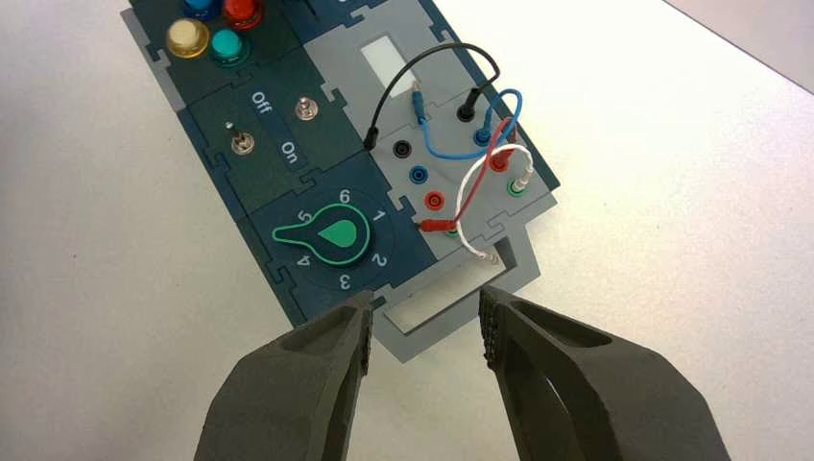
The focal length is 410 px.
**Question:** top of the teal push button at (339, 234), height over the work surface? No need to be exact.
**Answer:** The top of the teal push button at (339, 234) is 11 centimeters above the work surface.

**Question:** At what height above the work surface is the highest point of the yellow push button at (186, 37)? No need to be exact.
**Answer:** Measured up from the work surface, the highest point of the yellow push button at (186, 37) is at 10 centimeters.

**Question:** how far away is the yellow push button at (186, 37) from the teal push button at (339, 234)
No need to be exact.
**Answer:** From the teal push button at (339, 234) to the yellow push button at (186, 37) it is 20 centimeters.

